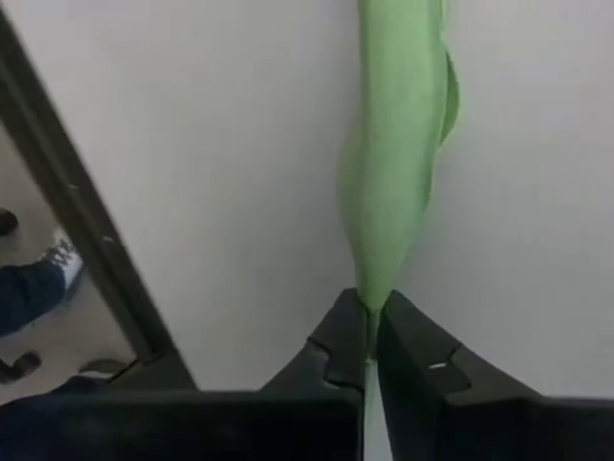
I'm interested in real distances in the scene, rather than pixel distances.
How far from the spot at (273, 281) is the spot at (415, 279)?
3.7 cm.
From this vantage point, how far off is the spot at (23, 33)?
11.0 cm.
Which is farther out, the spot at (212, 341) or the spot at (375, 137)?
The spot at (212, 341).
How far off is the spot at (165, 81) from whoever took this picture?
10.7 cm.
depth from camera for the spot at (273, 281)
11.0 cm.
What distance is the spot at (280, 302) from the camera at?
11.1 cm.
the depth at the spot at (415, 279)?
10.5 cm.
